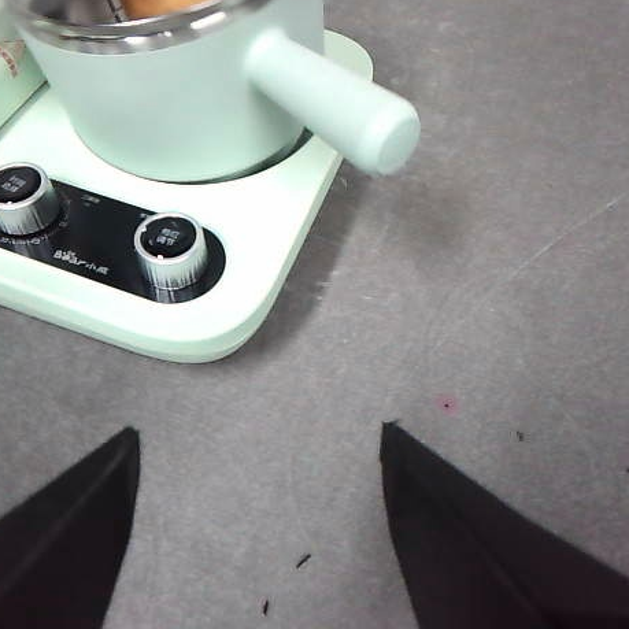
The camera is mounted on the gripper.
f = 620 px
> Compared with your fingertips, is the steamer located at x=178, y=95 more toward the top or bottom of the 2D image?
Top
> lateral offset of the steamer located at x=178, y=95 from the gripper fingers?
Left: 36 mm
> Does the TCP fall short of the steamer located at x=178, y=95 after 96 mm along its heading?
Yes
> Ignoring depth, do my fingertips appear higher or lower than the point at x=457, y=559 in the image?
Higher
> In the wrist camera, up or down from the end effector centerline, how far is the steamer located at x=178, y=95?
Up: 56 mm
